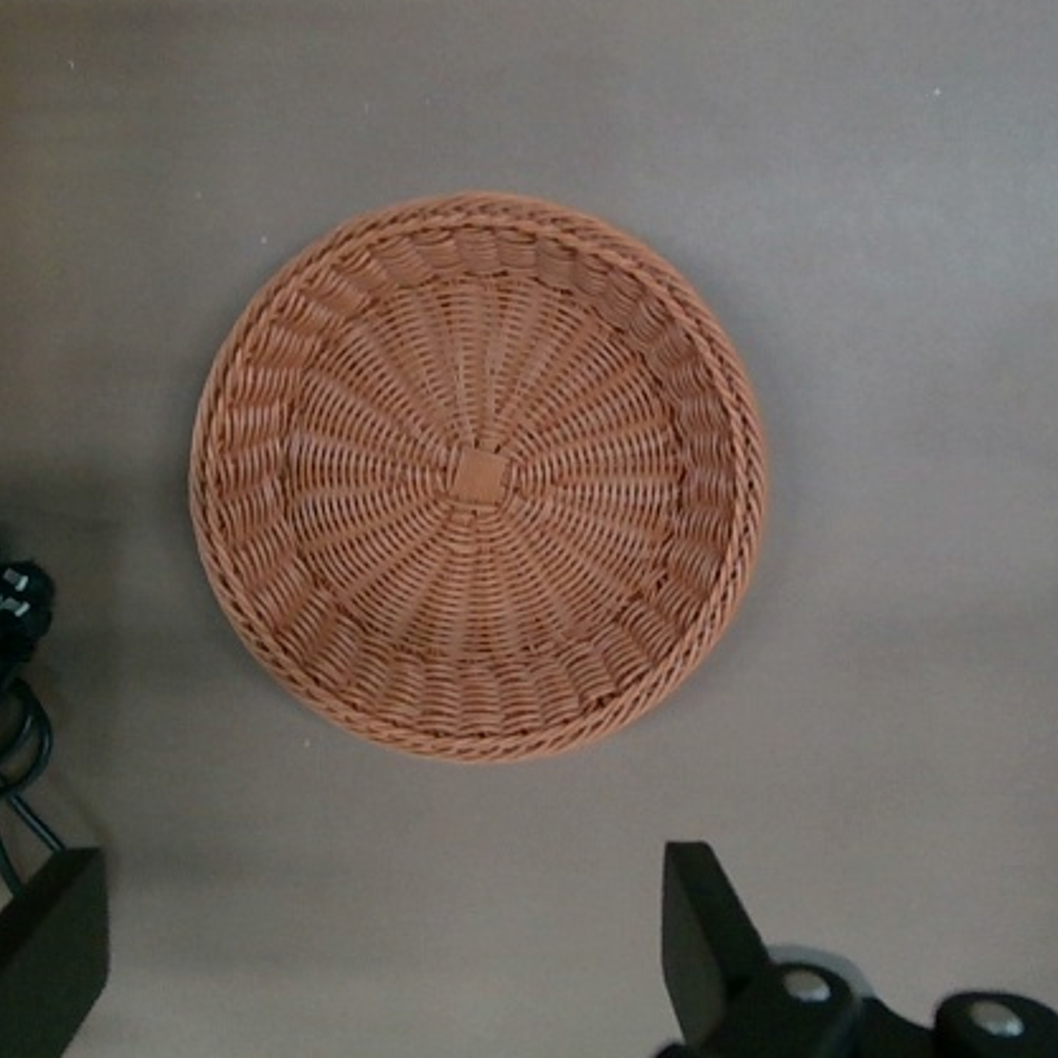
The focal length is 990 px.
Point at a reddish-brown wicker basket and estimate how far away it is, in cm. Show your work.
Position in the image: (480, 450)
Edge pixels: (191, 476), (764, 476)
Size in the image = 764 − 191 = 573 px
True size ≈ 29.4 cm
Depth = focal length × true size ÷ size in the image = 990 × 29.4 ÷ 573 = 50.8 cm
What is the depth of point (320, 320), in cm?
51.4
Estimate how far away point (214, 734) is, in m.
0.58
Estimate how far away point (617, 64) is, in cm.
52.2
